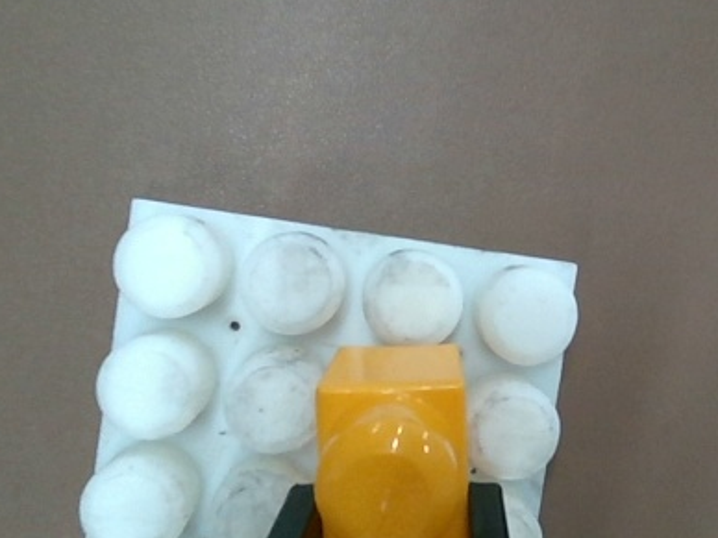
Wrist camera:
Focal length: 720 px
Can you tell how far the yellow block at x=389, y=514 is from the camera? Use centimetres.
13.4cm.

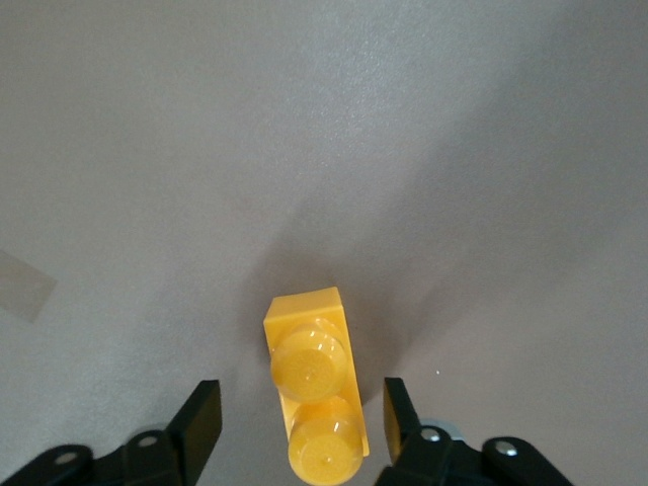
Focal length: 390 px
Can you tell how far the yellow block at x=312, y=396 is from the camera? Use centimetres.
13.8cm.

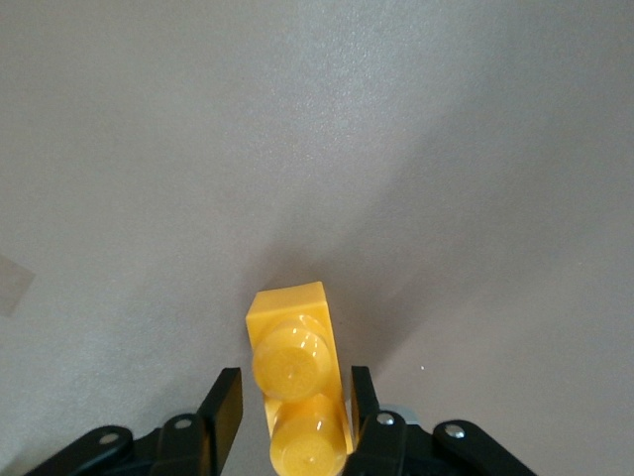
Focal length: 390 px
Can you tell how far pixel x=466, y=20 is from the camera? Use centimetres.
17.2cm.

